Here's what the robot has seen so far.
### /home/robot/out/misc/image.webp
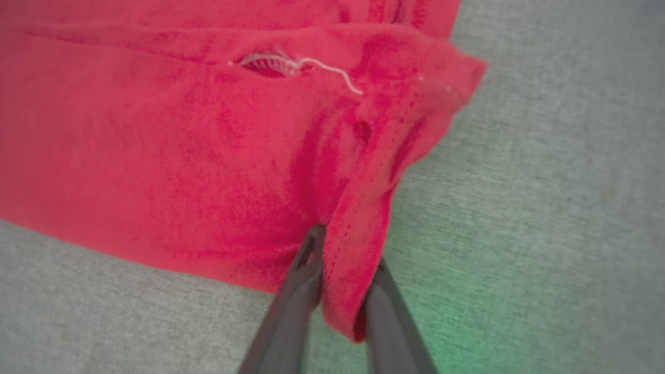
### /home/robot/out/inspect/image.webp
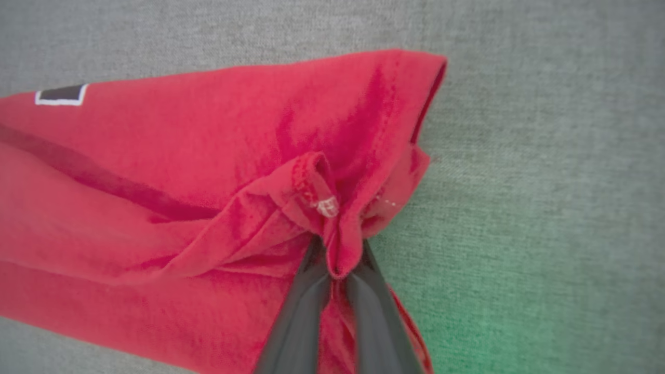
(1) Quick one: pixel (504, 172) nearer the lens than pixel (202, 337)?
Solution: yep
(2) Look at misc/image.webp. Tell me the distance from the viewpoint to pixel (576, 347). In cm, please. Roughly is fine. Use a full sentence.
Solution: Along the camera's viewing axis, pixel (576, 347) is 8 cm out.
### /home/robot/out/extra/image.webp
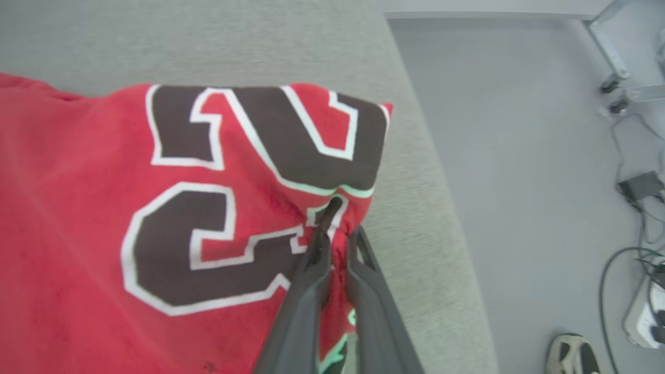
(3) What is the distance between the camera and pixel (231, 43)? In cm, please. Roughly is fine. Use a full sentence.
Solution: From the lens, pixel (231, 43) is about 19 cm away.
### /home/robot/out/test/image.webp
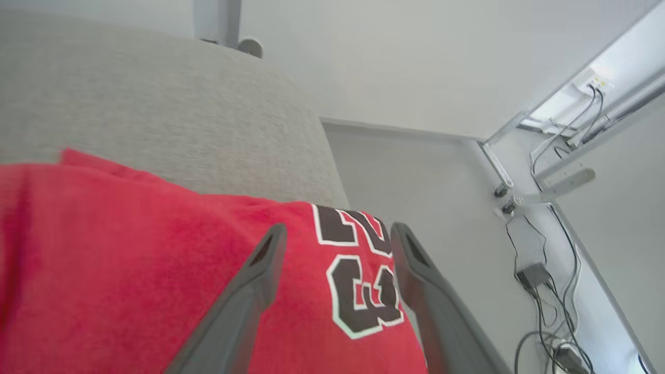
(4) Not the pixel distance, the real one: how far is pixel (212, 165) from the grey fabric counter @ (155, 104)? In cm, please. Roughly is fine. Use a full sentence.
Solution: The vector from pixel (212, 165) to the grey fabric counter @ (155, 104) has a length of 8 cm.
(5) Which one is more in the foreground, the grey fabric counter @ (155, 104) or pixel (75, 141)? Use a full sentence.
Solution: Between the grey fabric counter @ (155, 104) and pixel (75, 141), the lens is nearest to pixel (75, 141).
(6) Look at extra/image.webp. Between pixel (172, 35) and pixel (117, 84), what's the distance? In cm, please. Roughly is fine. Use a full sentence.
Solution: Pixel (172, 35) and pixel (117, 84) are 6 cm apart.
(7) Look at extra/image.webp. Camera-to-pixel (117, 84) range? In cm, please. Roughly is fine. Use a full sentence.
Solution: Pixel (117, 84) appears at a camera distance of 17 cm.
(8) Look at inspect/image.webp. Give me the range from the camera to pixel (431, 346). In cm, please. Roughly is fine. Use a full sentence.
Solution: The range from the camera to pixel (431, 346) is 9 cm.
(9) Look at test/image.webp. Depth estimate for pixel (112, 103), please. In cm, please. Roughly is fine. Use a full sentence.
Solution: Along the camera's viewing axis, pixel (112, 103) is 20 cm out.
